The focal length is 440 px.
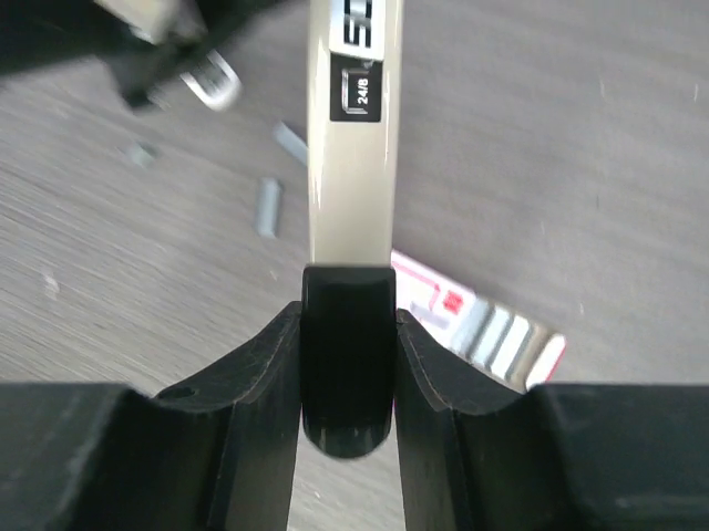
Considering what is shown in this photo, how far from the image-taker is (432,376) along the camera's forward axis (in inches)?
3.39

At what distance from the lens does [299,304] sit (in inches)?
5.81

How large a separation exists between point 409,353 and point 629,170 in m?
0.23

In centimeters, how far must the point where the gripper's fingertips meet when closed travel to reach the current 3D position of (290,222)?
15.0

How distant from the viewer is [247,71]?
0.30 metres

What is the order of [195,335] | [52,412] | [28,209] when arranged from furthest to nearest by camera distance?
[28,209] → [195,335] → [52,412]

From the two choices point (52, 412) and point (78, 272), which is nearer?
point (52, 412)

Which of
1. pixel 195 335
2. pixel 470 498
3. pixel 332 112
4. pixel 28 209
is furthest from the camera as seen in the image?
pixel 28 209

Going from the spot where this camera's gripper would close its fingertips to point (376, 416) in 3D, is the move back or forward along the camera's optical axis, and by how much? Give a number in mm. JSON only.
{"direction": "back", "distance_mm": 23}

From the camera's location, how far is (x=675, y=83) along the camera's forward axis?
0.26m

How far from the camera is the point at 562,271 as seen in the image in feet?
0.86

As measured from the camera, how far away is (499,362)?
258mm

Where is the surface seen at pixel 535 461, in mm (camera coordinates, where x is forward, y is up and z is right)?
(41, -19, 17)

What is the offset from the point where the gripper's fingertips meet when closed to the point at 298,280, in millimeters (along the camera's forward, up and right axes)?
(134, 8, -35)

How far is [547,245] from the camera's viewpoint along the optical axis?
263 mm

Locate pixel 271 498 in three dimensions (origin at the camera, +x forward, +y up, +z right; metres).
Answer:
(0.091, -0.049, -0.018)

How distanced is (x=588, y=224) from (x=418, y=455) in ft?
0.73

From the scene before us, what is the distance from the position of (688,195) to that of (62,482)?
1.039ft

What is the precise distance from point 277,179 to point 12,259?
20.8 cm

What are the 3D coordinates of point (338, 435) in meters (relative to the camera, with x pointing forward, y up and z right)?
(0.127, -0.050, -0.005)

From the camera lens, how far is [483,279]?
268 mm

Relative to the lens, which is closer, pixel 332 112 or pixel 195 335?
pixel 332 112

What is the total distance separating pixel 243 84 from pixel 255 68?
0.046ft

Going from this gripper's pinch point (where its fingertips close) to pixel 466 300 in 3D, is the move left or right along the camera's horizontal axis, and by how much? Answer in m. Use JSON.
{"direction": "right", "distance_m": 0.069}

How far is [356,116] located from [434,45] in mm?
196

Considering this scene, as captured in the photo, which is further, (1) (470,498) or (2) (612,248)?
(2) (612,248)

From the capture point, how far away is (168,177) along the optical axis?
0.987ft
